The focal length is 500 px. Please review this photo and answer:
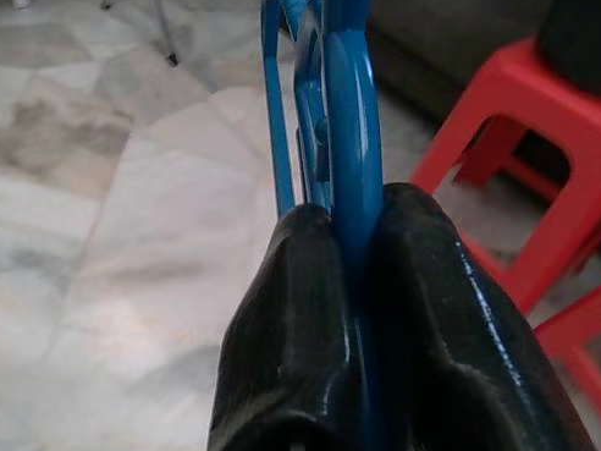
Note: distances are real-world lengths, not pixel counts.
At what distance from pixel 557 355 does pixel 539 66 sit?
0.464 metres

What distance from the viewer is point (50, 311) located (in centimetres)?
83.7

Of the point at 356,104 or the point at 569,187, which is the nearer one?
the point at 356,104

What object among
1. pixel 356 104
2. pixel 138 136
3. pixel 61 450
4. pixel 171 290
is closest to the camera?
pixel 356 104

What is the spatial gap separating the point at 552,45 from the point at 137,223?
79.9 cm

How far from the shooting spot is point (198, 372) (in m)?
0.816

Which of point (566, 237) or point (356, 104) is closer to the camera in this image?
point (356, 104)

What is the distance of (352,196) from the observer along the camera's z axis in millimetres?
79

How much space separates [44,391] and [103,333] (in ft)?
0.415

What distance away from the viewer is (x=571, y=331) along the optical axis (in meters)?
0.813

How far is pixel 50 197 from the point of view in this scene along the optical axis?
99.9cm

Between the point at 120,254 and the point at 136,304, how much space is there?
0.119 m

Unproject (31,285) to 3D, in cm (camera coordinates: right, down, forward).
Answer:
(-48.7, 10.8, 86.2)

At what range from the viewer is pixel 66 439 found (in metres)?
0.713

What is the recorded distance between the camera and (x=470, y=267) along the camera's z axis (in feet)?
0.221

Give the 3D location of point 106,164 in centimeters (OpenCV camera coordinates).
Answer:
(-43.8, -13.8, 108.8)

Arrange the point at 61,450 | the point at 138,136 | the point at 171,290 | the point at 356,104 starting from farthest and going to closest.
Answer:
the point at 138,136, the point at 171,290, the point at 61,450, the point at 356,104

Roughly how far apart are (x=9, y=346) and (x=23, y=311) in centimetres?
6.6

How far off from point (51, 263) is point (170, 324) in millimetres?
260

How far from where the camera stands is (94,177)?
1.054 meters

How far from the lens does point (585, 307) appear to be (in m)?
0.786

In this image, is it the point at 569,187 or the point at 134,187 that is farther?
the point at 134,187

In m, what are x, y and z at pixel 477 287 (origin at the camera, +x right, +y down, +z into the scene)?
(0.022, 0.008, 0.064)
